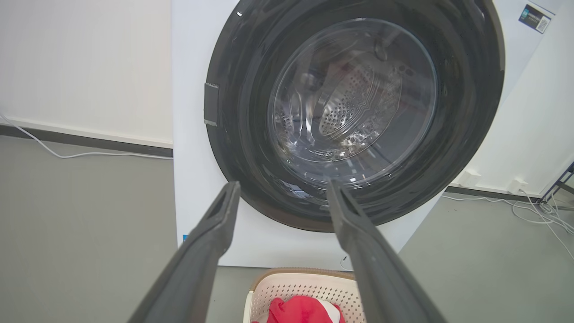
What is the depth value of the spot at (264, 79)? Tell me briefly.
32.7 cm or so.
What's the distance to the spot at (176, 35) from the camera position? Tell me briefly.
Somewhere near 29.4 cm.
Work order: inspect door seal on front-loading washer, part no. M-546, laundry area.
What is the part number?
Part no. M-546
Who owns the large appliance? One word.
Unknown
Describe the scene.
A white front-loading washing machine with a round, dark-rimmed door stands on a grey floor, with white walls behind it. Below it is a light-coloured basket holding red and white fabric, and two gripper fingers reach in from the bottom. White cables run along the floor on both sides.
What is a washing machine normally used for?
It is used for washing clothes and other laundry.
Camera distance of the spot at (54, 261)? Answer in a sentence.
I'd estimate 51.1 cm.
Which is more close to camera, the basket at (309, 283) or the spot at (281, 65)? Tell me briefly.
Going with the spot at (281, 65).
